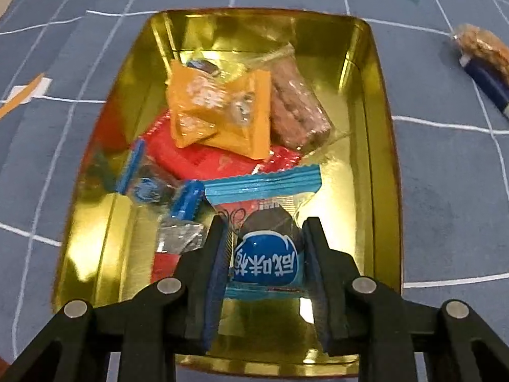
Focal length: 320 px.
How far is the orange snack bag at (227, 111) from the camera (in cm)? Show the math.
Physical span ≈ 6.4 cm
Edge pixels: (168, 104), (269, 116)
Span in the image = √((269 − 168)² + (116 − 104)²) = 102 px
Distance from the camera = focal length × physical span / span in the image = 320 × 6.4 / 102 = 20.1 cm
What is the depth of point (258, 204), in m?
0.118
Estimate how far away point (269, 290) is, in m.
0.105
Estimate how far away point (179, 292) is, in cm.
7.3
